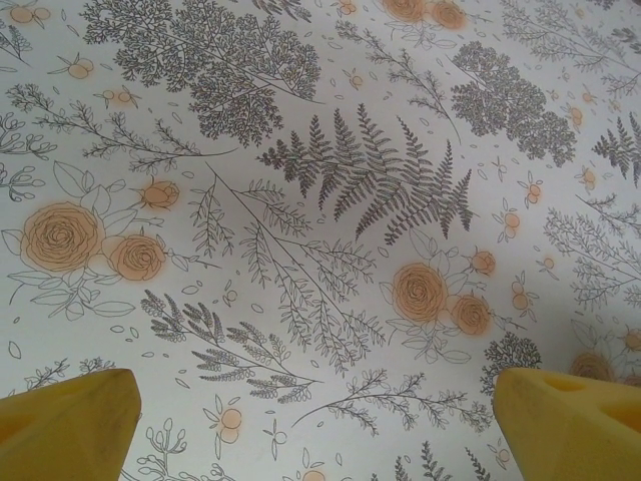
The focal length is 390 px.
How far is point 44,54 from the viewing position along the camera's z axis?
0.234m

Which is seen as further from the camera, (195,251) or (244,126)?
(244,126)

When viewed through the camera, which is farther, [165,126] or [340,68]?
[340,68]

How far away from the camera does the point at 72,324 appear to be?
0.205 metres

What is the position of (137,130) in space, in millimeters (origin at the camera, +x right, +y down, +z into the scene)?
(-114, -68, 238)

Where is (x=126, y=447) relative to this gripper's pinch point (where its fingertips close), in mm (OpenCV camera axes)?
(-47, 13, -6)

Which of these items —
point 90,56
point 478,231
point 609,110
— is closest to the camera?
point 90,56

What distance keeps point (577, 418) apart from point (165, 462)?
20.1 cm

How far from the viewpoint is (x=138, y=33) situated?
253 millimetres

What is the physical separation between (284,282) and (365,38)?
200 millimetres

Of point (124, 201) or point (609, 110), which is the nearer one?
point (124, 201)

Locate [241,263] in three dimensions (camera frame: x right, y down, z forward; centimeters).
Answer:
(-4.9, 1.3, 23.5)

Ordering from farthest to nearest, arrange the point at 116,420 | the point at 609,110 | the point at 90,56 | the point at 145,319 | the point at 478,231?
the point at 609,110, the point at 478,231, the point at 90,56, the point at 145,319, the point at 116,420

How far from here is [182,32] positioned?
26.2 centimetres

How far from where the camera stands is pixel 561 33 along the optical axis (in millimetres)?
362

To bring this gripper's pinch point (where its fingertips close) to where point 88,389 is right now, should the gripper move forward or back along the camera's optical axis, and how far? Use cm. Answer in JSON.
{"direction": "back", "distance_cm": 1.8}

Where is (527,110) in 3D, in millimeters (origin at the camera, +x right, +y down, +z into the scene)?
(172, -110, 326)

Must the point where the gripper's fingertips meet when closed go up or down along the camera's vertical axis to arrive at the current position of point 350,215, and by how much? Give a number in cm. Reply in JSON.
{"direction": "up", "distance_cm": 5.1}

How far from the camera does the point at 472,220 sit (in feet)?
0.936

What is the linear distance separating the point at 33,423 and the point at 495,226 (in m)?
0.289

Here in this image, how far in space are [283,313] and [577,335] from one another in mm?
219

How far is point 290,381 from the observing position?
0.226m

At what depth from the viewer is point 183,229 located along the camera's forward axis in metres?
0.231

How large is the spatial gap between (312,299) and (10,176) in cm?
18.3

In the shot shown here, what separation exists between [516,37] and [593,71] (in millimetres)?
85

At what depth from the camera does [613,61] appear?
372 millimetres

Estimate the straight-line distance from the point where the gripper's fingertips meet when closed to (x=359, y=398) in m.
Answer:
0.154
